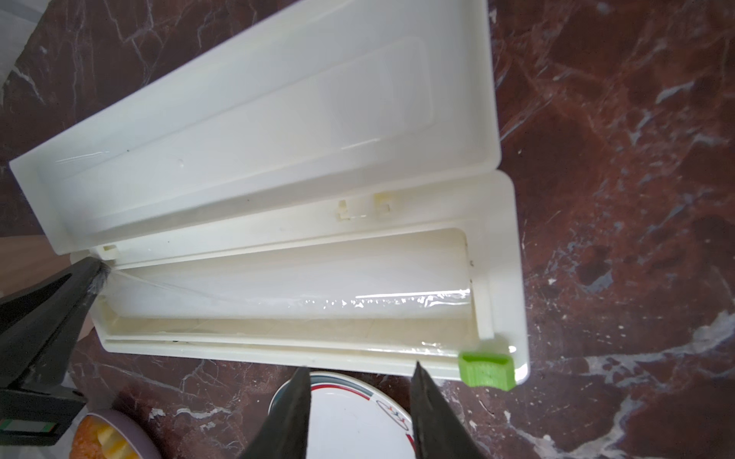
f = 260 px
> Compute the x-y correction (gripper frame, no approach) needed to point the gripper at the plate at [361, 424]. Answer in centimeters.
Move 0.1 cm right and 18.3 cm down.
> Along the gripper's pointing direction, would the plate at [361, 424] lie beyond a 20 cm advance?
No
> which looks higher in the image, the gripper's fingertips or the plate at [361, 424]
The gripper's fingertips are higher in the image.
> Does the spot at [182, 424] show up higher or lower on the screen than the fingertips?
In the picture, the spot at [182, 424] appears lower than the fingertips.
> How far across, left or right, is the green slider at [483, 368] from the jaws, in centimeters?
Roughly 5.4 cm right.
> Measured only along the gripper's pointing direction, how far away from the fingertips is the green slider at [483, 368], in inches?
Roughly 0.5 in.
